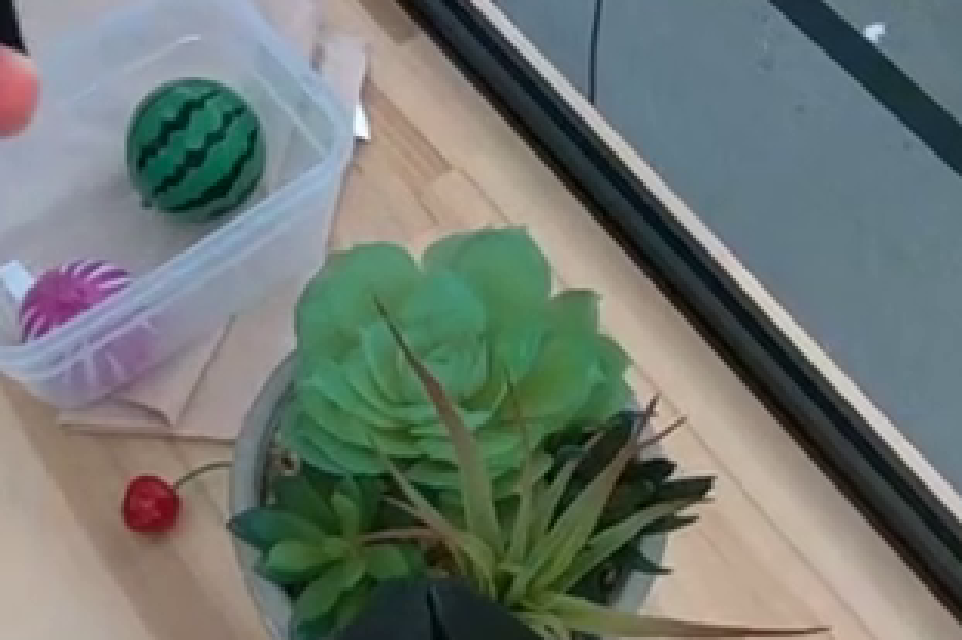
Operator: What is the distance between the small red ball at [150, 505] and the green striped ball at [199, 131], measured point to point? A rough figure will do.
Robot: Around 0.16 metres
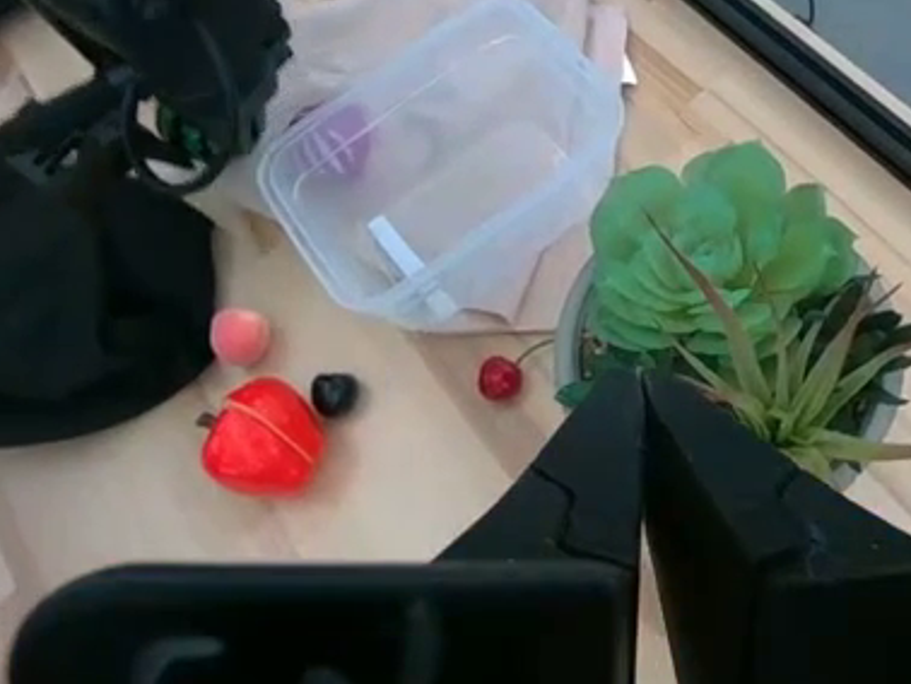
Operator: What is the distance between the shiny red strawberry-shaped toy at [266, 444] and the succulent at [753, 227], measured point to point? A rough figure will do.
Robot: Around 0.26 metres
